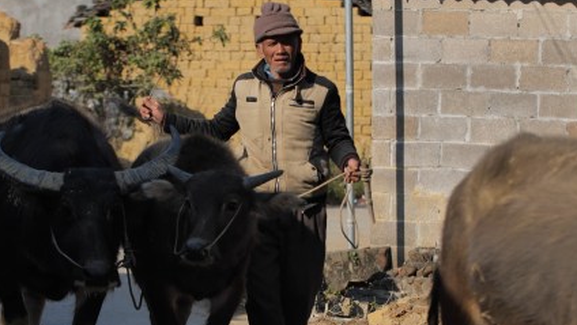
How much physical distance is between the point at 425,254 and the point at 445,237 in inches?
306

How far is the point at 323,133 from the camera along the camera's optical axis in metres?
9.43

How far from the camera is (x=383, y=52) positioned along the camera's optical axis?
1551cm

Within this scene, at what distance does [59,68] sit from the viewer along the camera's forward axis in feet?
87.6

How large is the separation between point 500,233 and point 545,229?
307 mm

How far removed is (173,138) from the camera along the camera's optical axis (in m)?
8.80

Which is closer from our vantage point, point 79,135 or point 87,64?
point 79,135

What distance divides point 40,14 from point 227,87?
20.8 feet

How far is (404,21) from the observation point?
50.7 ft

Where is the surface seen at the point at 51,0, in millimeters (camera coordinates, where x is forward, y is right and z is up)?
(32914, -4867, 3320)

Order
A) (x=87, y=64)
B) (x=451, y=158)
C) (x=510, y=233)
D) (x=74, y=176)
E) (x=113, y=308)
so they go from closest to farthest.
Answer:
(x=510, y=233) < (x=74, y=176) < (x=113, y=308) < (x=451, y=158) < (x=87, y=64)

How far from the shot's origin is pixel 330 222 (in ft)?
69.1

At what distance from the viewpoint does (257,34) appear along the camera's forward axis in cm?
913

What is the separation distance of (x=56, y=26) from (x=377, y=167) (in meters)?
18.3

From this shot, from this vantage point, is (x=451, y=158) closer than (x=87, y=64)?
Yes

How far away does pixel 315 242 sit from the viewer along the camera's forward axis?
9.26 meters

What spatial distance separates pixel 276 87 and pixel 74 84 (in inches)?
712

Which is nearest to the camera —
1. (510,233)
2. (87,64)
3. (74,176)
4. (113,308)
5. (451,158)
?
(510,233)

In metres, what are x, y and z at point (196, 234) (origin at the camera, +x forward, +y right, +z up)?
(8.10, -0.46, -0.36)

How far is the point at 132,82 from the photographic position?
1051 inches

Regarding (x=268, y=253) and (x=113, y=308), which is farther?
(x=113, y=308)

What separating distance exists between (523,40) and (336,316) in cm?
393

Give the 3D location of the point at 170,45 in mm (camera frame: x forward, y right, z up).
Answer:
(26881, -1968, 1957)
